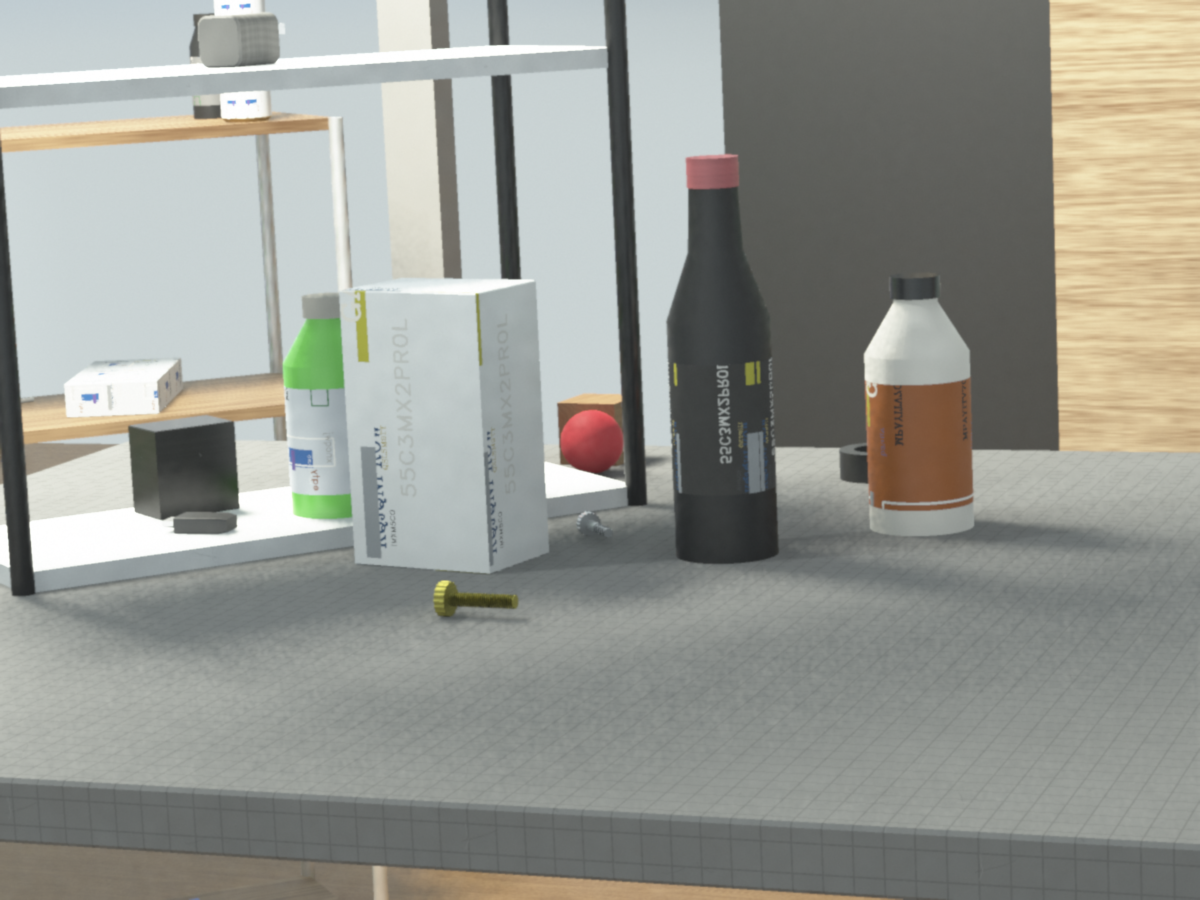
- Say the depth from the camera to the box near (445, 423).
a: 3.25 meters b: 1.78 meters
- b: 1.78 meters
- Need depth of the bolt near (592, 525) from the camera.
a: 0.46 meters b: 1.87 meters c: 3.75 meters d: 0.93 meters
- b: 1.87 meters
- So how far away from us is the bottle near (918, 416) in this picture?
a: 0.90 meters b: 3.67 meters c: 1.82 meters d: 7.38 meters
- c: 1.82 meters
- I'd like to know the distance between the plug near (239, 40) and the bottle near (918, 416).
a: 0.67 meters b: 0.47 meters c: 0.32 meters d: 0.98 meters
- b: 0.47 meters
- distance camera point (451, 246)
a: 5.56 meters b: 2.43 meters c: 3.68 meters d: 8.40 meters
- c: 3.68 meters
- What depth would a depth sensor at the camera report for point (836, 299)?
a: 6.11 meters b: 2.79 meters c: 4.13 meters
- c: 4.13 meters
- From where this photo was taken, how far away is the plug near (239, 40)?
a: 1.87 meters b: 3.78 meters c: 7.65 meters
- a: 1.87 meters
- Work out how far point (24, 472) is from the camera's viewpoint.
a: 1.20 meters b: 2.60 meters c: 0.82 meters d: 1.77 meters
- d: 1.77 meters
